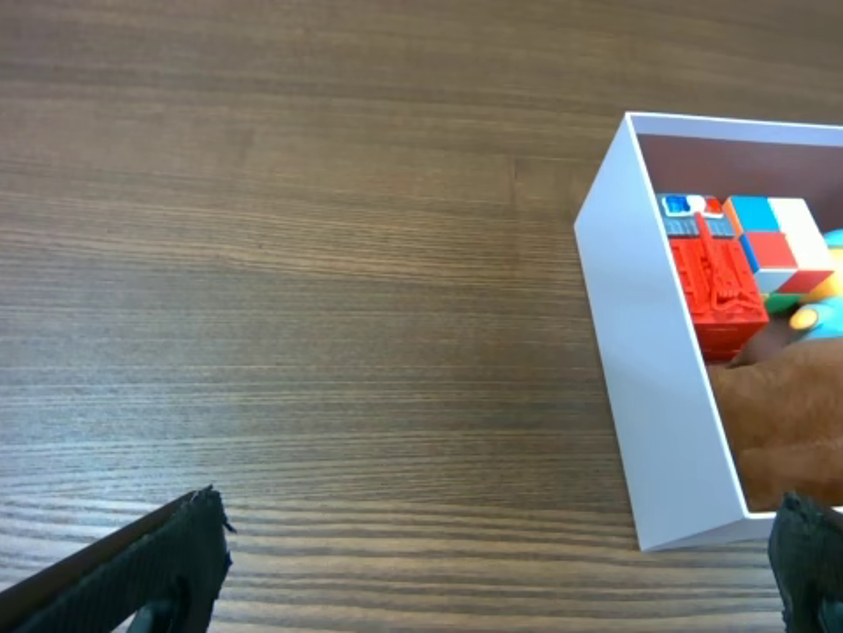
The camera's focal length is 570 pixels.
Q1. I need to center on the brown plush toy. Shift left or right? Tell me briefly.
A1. Should be right.

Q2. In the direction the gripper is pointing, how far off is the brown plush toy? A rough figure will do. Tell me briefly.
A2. Close to 13cm.

